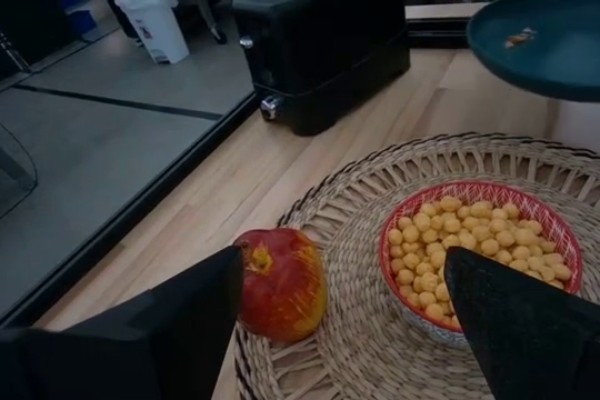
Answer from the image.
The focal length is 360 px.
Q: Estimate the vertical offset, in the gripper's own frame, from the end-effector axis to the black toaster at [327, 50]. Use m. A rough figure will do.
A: up 0.08 m
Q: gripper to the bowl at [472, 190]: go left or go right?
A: right
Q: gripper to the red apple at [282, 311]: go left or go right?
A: left
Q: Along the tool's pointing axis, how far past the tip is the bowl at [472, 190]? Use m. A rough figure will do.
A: approx. 0.16 m
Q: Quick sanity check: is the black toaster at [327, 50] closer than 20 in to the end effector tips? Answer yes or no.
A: yes
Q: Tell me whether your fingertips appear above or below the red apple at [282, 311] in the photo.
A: above
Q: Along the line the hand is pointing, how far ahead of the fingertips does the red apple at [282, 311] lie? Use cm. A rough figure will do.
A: approx. 9 cm
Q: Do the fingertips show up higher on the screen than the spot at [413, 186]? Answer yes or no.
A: no
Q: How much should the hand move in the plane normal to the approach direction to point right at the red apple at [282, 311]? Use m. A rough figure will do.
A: left 0.03 m / down 0.08 m
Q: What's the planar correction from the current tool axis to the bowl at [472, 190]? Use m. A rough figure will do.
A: right 0.11 m / down 0.03 m
